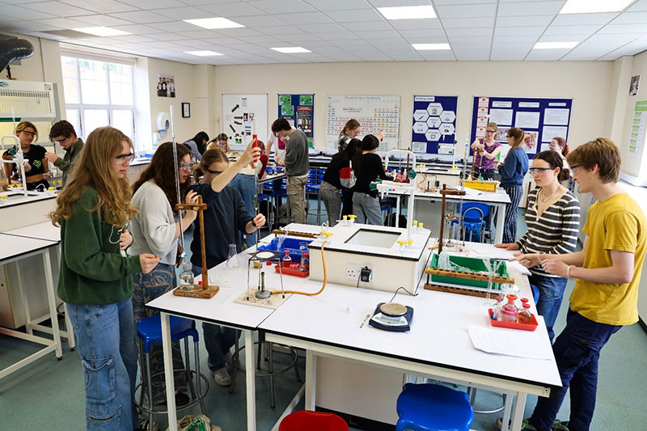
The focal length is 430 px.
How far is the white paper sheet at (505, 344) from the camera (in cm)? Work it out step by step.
Endpoints: (470, 339), (550, 347)
Actual span ≈ 31.3 cm
Span in the image = √((550 − 470)² + (347 − 339)²) = 80 px
Distance = focal length × actual span / span in the image = 430 × 31.3 / 80 = 168.2 cm
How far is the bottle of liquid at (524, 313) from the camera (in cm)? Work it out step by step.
Endpoints: (525, 303), (525, 324)
Actual span ≈ 8.7 cm
Span in the image = 324 − 303 = 21 px
Distance = focal length × actual span / span in the image = 430 × 8.7 / 21 = 178.1 cm
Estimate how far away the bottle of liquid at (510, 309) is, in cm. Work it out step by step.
Endpoints: (511, 293), (508, 321)
Actual span ≈ 11.8 cm
Span in the image = √((511 − 508)² + (321 − 293)²) = 28 px
Distance = focal length × actual span / span in the image = 430 × 11.8 / 28 = 181.2 cm
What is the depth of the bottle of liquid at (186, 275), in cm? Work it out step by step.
Endpoints: (187, 261), (186, 289)
Actual span ≈ 13.2 cm
Span in the image = √((187 − 186)² + (289 − 261)²) = 28 px
Distance = focal length × actual span / span in the image = 430 × 13.2 / 28 = 202.7 cm
